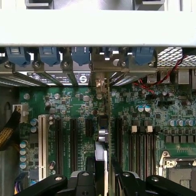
does the blue clips @ (49, 55) sit closer to the lens than point (16, 125) does
Yes or no?
Yes
Please verify whether the lens is less than 4 cm from point (120, 35). Yes or no?
No
The green motherboard @ (78, 102) and point (3, 63): which one is nearer to the camera?
point (3, 63)
What depth would a depth sensor at the camera report for point (97, 63), in cm? No need to be exact.
11
